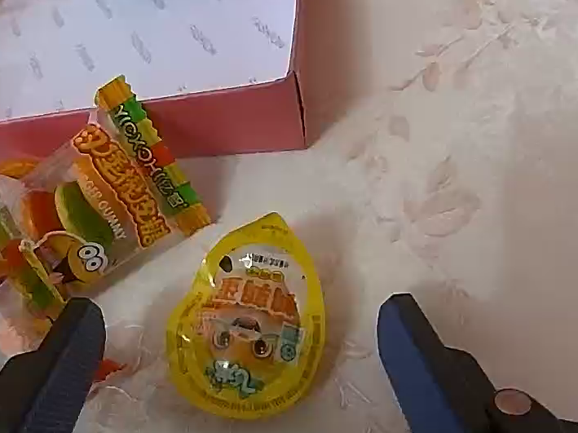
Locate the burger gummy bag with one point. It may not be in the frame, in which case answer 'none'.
80,214

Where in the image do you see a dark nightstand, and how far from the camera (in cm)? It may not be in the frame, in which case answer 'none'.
none

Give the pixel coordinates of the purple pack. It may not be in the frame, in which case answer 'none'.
none

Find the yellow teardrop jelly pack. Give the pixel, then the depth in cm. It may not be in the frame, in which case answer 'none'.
247,320, 11 cm

